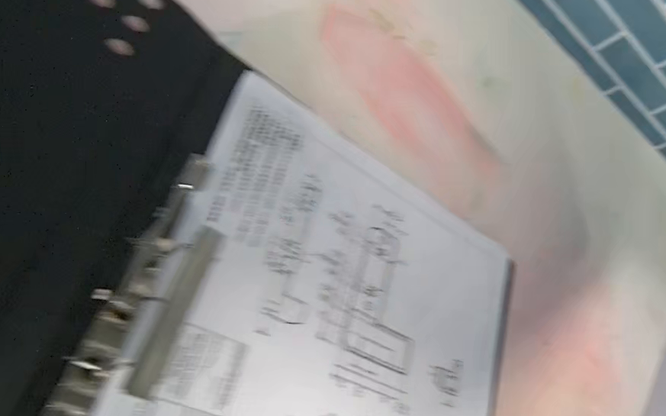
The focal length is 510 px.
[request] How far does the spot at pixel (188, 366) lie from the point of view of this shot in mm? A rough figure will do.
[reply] Somewhere near 235 mm.
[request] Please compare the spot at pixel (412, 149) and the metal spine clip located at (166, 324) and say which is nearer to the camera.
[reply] The metal spine clip located at (166, 324) is in front.
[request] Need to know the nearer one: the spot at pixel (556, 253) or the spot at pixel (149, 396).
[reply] The spot at pixel (149, 396) is closer to the camera.
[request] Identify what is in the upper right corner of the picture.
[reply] It is a patch of blue tiles with light grout lines.
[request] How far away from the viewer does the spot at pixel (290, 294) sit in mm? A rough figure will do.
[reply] It's roughly 269 mm from the lens.
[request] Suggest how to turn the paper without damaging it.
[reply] Lift gently by the outer edge, easing the holes along the rings.
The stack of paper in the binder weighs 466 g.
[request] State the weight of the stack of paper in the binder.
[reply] The stack of paper weighs 466 g.
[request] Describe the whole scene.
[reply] An open black binder holding white pages with printed text and line diagrams lies on a pale surface with blurry pink and green patches. Blue tiles with light grout lines show in the upper right corner. The picture is blurred, so the writing can't be read.
